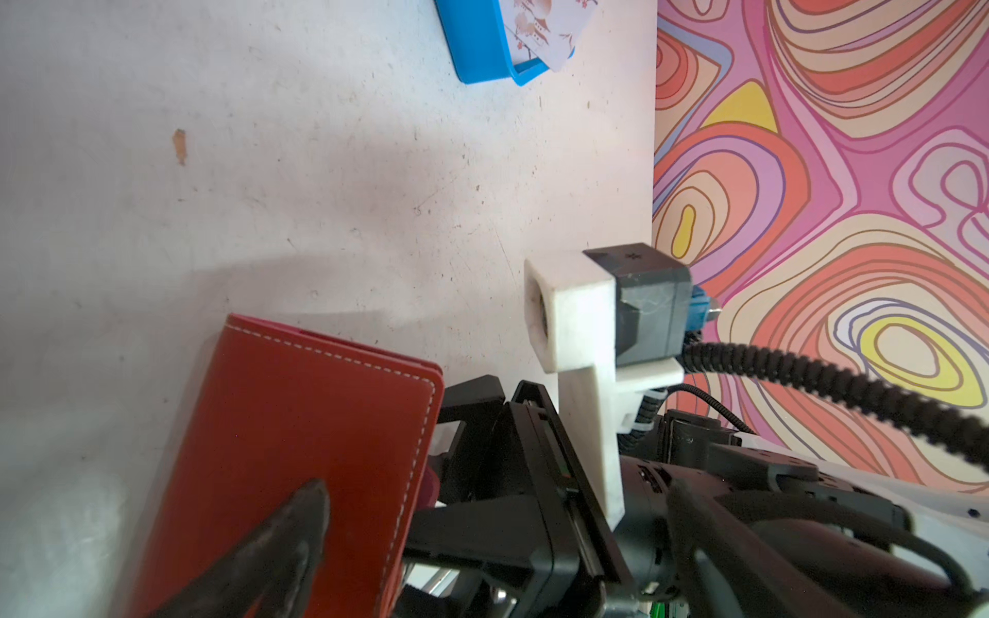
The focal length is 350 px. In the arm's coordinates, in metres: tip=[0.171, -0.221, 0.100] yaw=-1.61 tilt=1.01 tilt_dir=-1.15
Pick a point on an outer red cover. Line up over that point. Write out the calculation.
Outer red cover: at (299, 428)
Spot straight below the gripper: (316, 422)
Offset right in the image ≈ -0.026 m
Offset up in the image ≈ 0.017 m
Image right, in the arm's axes = (cos(yaw), sin(yaw)) = (cos(-1.61), sin(-1.61)) = (-0.039, -0.999)
Image up, in the arm's axes = (-sin(yaw), cos(yaw)) = (0.999, -0.039)
Move = offset right × image right + offset up × image up = -0.026 × (-0.039, -0.999) + 0.017 × (0.999, -0.039) = (0.018, 0.025) m
Target = tip + move = (0.171, -0.221) + (0.018, 0.025) = (0.189, -0.196) m
Length of the move = √(0.018² + 0.025²) = 0.031 m
Already lined up (within 0.02 m)? 0.031 ≥ 0.02, so no
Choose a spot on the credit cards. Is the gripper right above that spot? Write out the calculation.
Credit cards: at (540, 26)
Spot straight below the gripper: (316, 422)
Offset right in the image ≈ 0.111 m
Offset up in the image ≈ 0.189 m
Image right, in the arm's axes = (cos(yaw), sin(yaw)) = (cos(-1.61), sin(-1.61)) = (-0.039, -0.999)
Image up, in the arm's axes = (-sin(yaw), cos(yaw)) = (0.999, -0.039)
Move = offset right × image right + offset up × image up = 0.111 × (-0.039, -0.999) + 0.189 × (0.999, -0.039) = (0.184, -0.118) m
Target = tip + move = (0.171, -0.221) + (0.184, -0.118) = (0.355, -0.339) m
Length of the move = √(0.184² + (-0.118)²) = 0.219 m
Lined up (within 0.02 m)? 0.219 ≥ 0.02, so no
